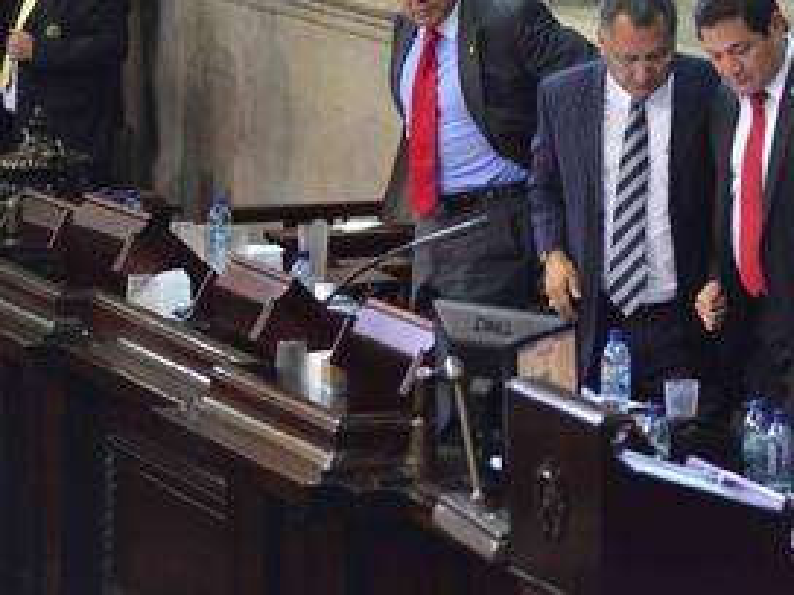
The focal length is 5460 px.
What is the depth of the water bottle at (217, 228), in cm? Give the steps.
Endpoints: (220, 194), (217, 270)
Real span ~ 20.2 cm
Span in pixels = sqrt((220 - 217)**2 + (270 - 194)**2) = 76 px
Depth = focal length * real span / span in pixels = 5460 * 20.2 / 76 = 1451.2 cm
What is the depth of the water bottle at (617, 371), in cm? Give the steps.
Endpoints: (617, 328), (616, 403)
Real span ~ 17.5 cm
Span in pixels = sqrt((617 - 616)**2 + (403 - 328)**2) = 75 px
Depth = focal length * real span / span in pixels = 5460 * 17.5 / 75 = 1274.0 cm
